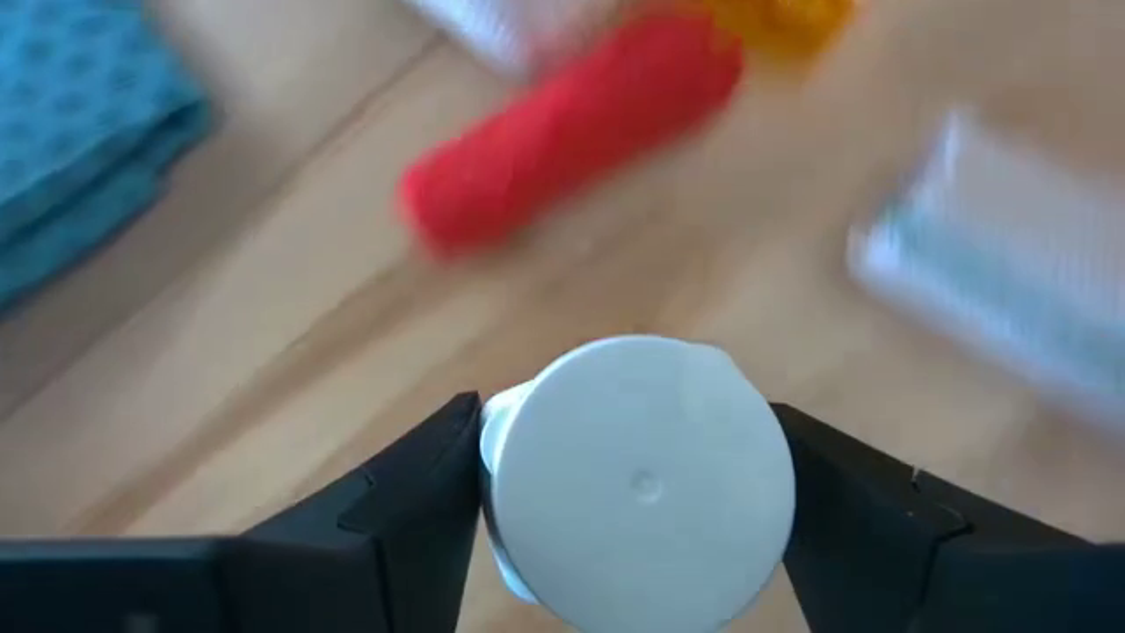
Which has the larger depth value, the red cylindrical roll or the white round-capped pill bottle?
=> the red cylindrical roll
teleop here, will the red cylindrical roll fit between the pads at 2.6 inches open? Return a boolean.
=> true
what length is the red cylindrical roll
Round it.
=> 5 inches
